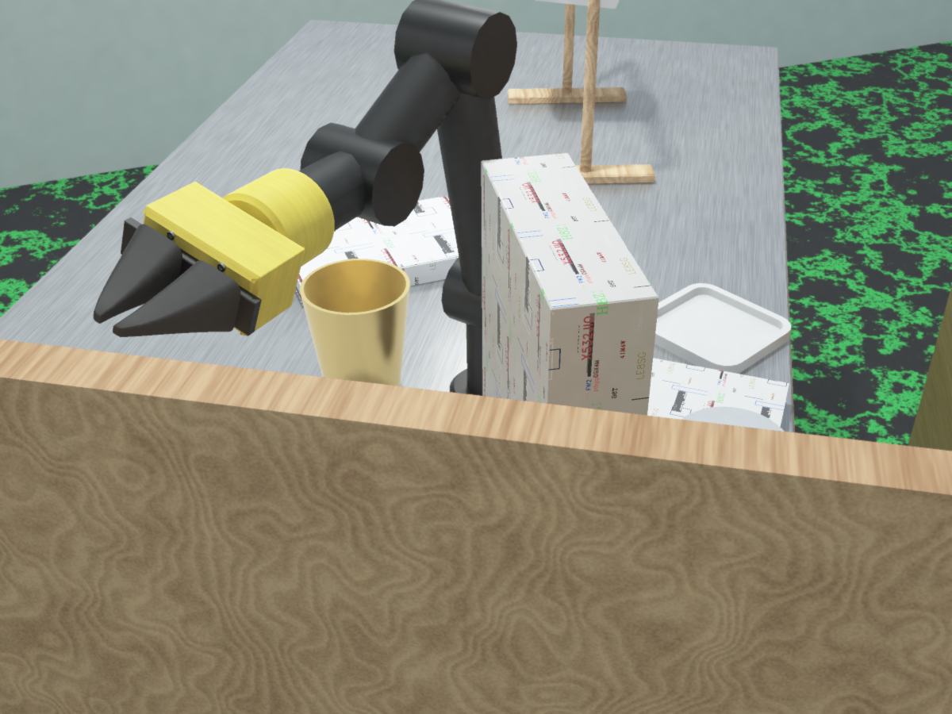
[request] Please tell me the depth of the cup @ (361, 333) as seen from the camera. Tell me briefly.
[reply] Estimated at 88.1 centimeters.
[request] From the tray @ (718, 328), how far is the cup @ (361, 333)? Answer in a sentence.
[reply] It comes to 35.4 centimeters.
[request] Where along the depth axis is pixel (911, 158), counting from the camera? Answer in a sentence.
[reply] It's about 332.2 centimeters away.
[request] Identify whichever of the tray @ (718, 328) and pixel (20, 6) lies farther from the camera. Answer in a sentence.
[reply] Pixel (20, 6) is the more distant one.
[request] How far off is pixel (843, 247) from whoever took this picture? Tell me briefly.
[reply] Around 287.3 centimeters.
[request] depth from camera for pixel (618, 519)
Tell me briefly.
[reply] About 33.7 centimeters.
